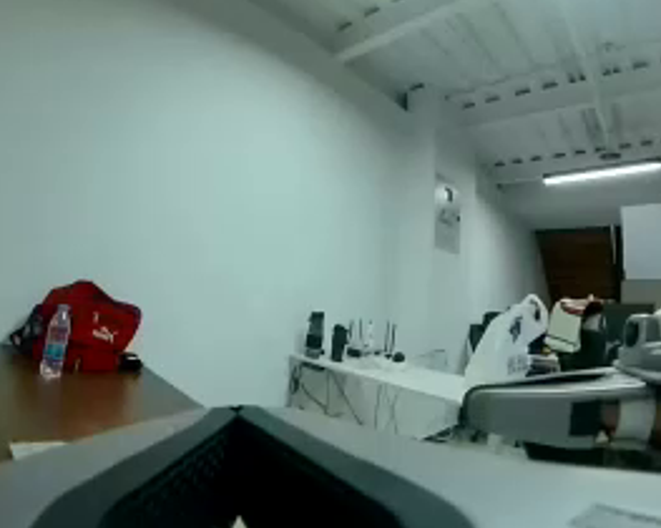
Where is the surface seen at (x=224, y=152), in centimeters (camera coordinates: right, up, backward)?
(-49.3, 54.2, -172.2)

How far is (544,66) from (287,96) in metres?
2.020

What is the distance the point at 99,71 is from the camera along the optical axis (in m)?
1.225

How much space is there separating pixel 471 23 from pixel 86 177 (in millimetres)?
2458

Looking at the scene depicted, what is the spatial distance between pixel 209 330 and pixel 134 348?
1.232 ft

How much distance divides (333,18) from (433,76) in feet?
3.366

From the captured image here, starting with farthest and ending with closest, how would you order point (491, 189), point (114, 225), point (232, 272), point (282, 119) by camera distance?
1. point (491, 189)
2. point (282, 119)
3. point (232, 272)
4. point (114, 225)

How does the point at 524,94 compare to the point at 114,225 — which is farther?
the point at 524,94

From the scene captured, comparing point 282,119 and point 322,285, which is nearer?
point 282,119

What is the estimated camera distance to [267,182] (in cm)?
193.6

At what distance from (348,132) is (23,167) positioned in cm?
195.7

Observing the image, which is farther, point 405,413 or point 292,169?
point 405,413

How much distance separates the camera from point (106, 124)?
4.168 feet

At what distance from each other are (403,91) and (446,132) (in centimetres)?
48.7

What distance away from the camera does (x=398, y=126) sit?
298.4 centimetres

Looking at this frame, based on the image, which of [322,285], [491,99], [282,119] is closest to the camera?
[282,119]

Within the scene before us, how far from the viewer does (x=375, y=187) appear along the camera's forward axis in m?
2.709

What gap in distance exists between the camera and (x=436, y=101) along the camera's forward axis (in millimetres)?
3001

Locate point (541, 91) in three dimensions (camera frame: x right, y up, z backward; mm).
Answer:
(1807, 1357, -2937)

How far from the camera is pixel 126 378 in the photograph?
1.067 m

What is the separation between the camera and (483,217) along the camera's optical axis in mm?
4298

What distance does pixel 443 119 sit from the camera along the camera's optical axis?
10.168 feet

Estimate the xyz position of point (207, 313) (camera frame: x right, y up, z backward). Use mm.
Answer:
(-554, -233, -1672)
